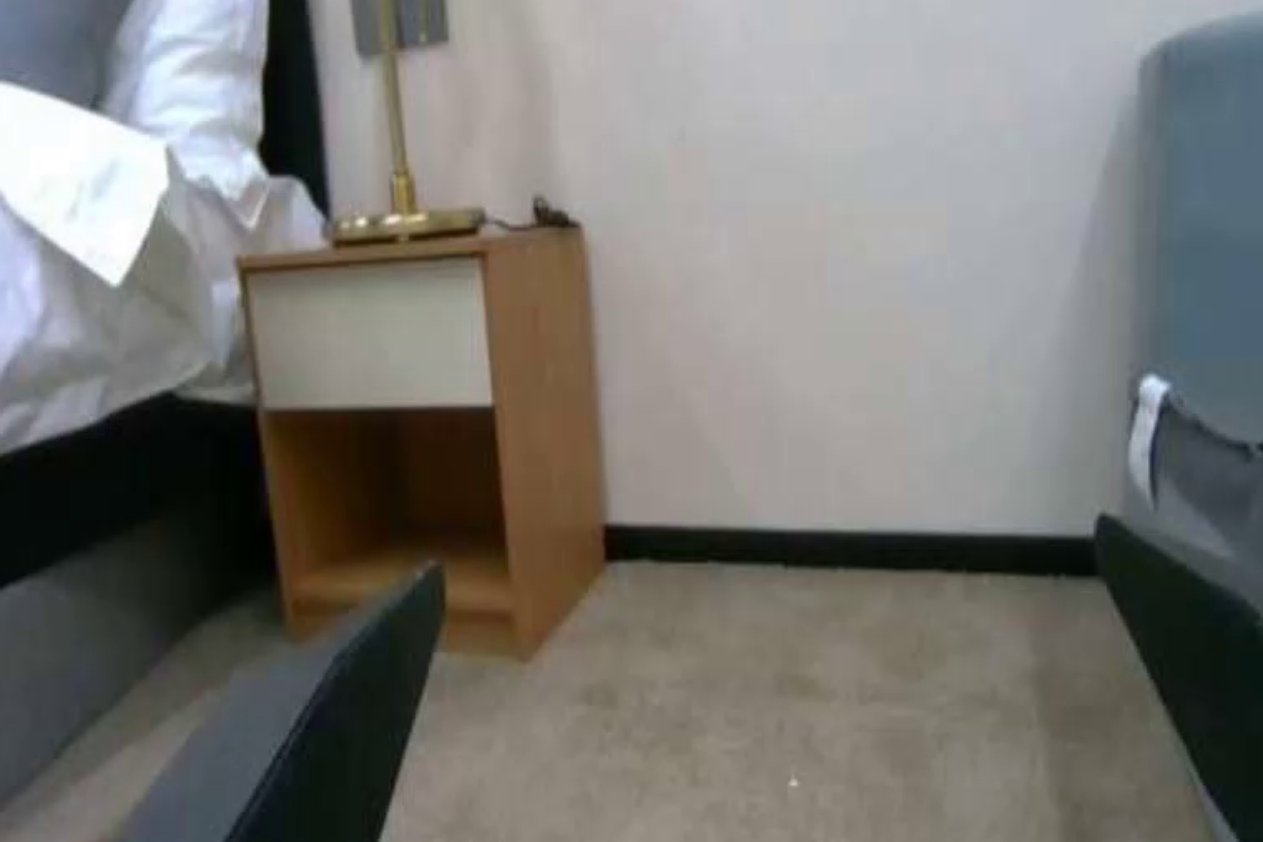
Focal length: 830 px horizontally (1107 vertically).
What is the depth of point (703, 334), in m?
1.32
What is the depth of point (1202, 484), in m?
0.68
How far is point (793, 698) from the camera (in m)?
1.01
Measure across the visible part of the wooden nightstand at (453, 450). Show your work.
Actual size ≈ 48.5 cm
Edge pixels: (266, 467), (597, 437)
Size in pixels = √((597 − 266)² + (467 − 437)²) = 332 px
